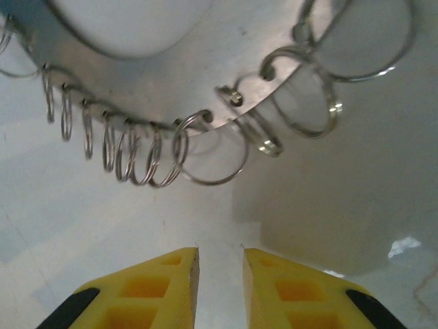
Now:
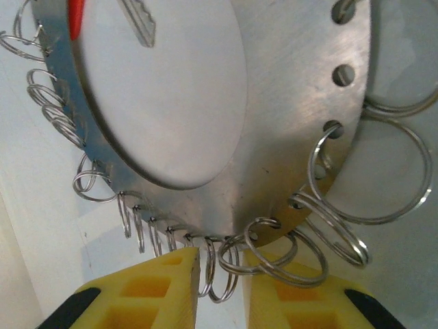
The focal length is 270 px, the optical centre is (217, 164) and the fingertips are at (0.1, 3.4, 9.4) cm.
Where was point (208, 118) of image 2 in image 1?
out of view
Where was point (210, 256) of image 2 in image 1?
[155, 144]
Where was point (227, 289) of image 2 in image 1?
[167, 178]
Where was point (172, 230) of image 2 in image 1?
[110, 115]
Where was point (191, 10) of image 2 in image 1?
out of view
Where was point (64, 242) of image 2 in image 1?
out of view
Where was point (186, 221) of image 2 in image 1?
[129, 103]
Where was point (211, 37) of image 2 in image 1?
out of view
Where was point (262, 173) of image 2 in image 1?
[238, 34]
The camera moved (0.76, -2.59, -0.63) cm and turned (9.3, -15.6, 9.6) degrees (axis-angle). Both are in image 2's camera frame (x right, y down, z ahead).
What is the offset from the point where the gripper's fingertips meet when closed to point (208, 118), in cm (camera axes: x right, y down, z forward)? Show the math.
Match in image 1: out of view, so can't triangulate
Depth by eye ≈ 8.9 cm
Right of the camera = (x − centre x) × depth ÷ focal length = (208 − 217) × 8.9 ÷ 270 = -0.3 cm
Down from the camera = (y − centre y) × depth ÷ focal length = (118 − 164) × 8.9 ÷ 270 = -1.5 cm
From the fingertips = (right, down, depth) − fingertips = (-0.3, -1.5, 8.9) − (0.1, 3.4, 9.4) = (-0.4, -4.9, -0.5) cm
If I closed now, would that point be between the fingertips? no
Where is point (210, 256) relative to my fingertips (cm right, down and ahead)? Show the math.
Match in image 1: (155, 144)
Lens distortion: small
Corrected for the turn = (155, 144) rotated by (-9.3, 15.6, -9.6) degrees = (231, 192)
Parallax in y = 192 − 256 = -64 px
Pixels from centre = 192 − 164 = 28 px
Depth = (focal length × move down − pixels from centre × move ahead) ÷ parallax = (270 × (-2.59) − 28 × (-0.63)) ÷ (-64) = (-699.3 − (-17.64)) ÷ (-64) = -681.66 ÷ (-64) = 10.7 cm
Right of the camera = (x − centre x) × depth ÷ focal length = (210 − 217) × 10.7 ÷ 270 = -0.3 cm
Down from the camera = (y − centre y) × depth ÷ focal length = (256 − 164) × 10.7 ÷ 270 = 3.6 cm
From the fingertips = (right, down, depth) − fingertips = (-0.3, 3.6, 10.7) − (0.1, 3.4, 9.4) = (-0.4, 0.2, 1.3) cm
If I closed now, would that point be between the fingertips? maybe
